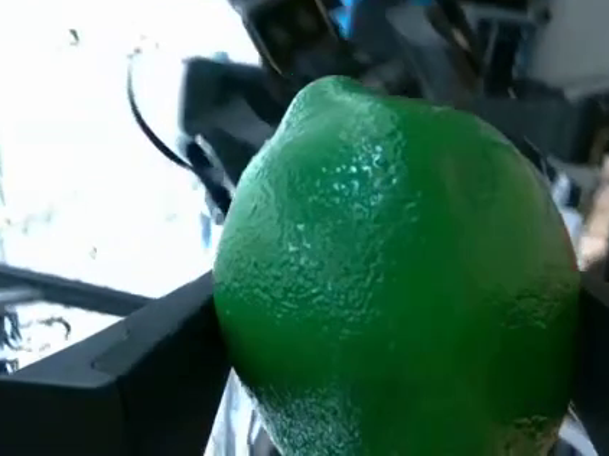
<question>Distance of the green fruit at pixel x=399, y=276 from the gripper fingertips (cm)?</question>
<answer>4.2 cm.</answer>
